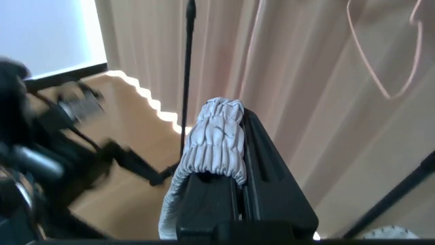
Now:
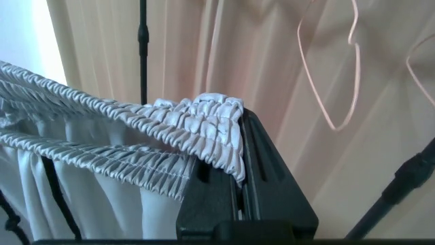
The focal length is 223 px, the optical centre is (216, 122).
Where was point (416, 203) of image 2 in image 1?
out of view
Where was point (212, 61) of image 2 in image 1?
[258, 36]
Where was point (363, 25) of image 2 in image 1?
[424, 0]
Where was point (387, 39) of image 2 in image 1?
out of view
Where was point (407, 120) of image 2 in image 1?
out of view
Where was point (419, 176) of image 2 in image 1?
out of view
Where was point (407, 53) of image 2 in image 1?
out of view
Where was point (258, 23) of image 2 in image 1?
out of view
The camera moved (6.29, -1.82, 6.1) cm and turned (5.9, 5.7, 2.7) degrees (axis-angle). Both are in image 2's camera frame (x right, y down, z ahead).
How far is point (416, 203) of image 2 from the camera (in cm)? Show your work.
In image 1: out of view, so can't triangulate
Estimated depth ≈ 56.9 cm
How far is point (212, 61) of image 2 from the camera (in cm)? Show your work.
In image 1: (258, 36)
Lens distortion: small
Corrected for the turn = (258, 36) rotated by (-5.9, -5.7, -2.7) degrees = (231, 61)
Parallax in x = 231 − 212 = 19 px
Pixels from centre = 231 − 216 = 15 px
Depth = (focal length × move right − pixels from centre × move ahead) / parallax = (223 × 6.29 − 15 × 6.1) / 19 = (1402.67 − 91.5) / 19 = 1311.17 / 19 = 69.0 cm
